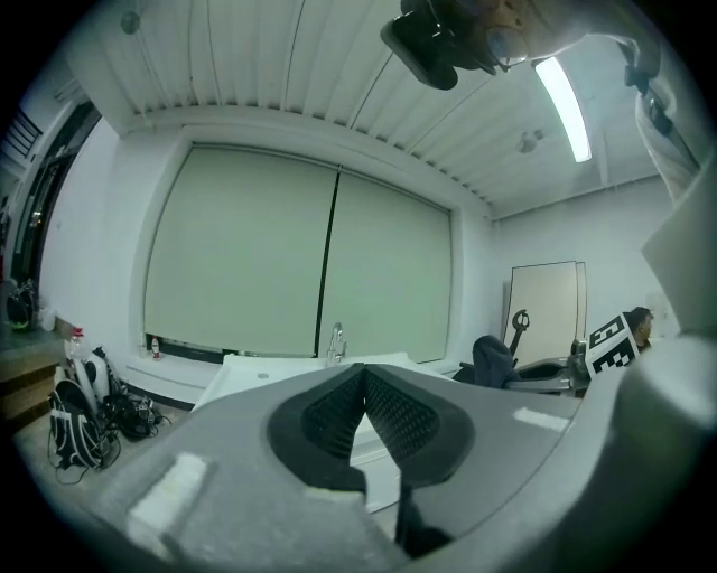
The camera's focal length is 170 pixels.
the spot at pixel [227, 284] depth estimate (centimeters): 117.7
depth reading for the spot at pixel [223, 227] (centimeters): 117.2
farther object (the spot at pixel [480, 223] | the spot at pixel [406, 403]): spot at pixel [480, 223]
